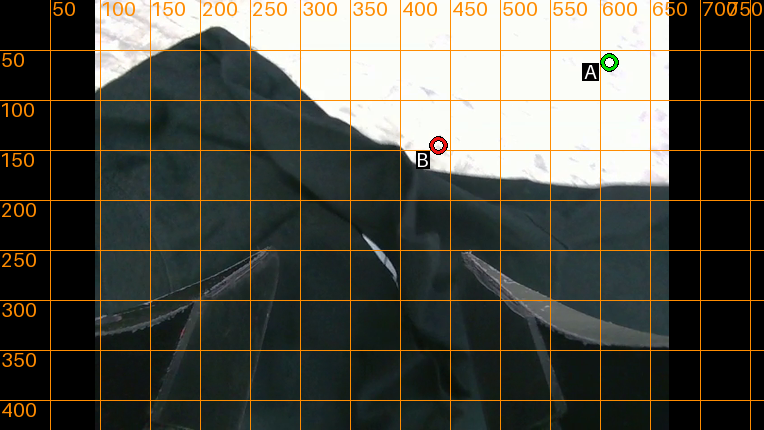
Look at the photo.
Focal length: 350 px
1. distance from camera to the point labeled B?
22.4cm
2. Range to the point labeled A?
26.5cm
